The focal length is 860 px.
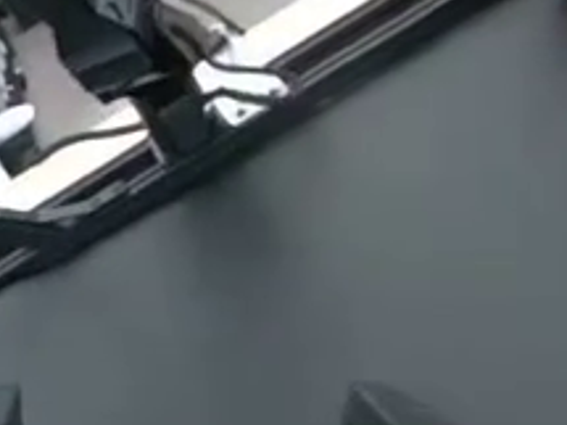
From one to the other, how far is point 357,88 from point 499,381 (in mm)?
316

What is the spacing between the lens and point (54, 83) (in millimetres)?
3183

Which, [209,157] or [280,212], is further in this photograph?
[209,157]

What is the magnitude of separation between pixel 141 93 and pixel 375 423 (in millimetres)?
587

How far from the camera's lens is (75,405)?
54.1 centimetres

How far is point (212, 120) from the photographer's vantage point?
68.8cm

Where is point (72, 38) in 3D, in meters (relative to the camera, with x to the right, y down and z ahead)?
(-0.148, -0.122, 0.588)

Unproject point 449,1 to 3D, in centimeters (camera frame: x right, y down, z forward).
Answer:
(12.0, -15.9, 70.1)

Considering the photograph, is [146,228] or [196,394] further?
[146,228]

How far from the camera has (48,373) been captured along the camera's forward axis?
577mm

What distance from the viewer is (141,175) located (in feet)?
2.267

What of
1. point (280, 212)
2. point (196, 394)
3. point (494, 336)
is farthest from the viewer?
point (280, 212)

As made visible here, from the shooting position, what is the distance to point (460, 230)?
530 mm

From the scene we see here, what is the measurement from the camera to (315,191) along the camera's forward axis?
0.615 metres

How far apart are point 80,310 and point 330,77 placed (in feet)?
0.867

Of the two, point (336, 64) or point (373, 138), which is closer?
point (373, 138)

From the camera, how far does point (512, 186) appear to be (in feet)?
1.777

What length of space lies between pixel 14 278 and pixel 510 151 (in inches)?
15.11

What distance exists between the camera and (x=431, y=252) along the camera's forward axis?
1.725ft

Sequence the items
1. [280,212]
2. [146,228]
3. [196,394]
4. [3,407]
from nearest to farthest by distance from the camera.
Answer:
[3,407], [196,394], [280,212], [146,228]

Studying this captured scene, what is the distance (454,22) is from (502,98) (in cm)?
11.8

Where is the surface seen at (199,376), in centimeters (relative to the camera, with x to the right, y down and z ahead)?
(-5.2, 10.0, 51.8)

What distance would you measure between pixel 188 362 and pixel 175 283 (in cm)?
8.2
